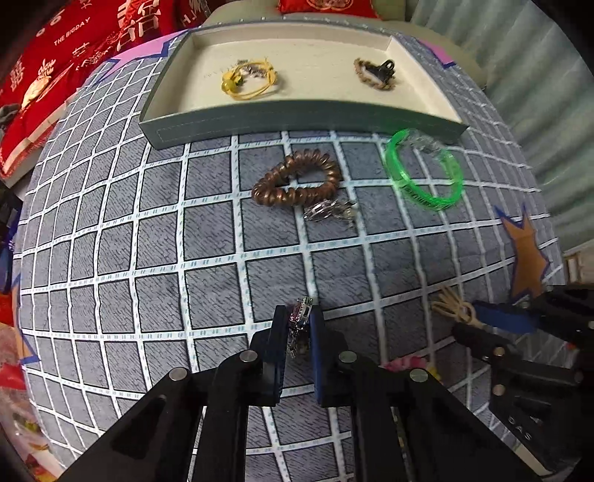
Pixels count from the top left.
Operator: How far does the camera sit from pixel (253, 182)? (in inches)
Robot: 5.9 inches
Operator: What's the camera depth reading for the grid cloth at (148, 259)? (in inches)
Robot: 5.1 inches
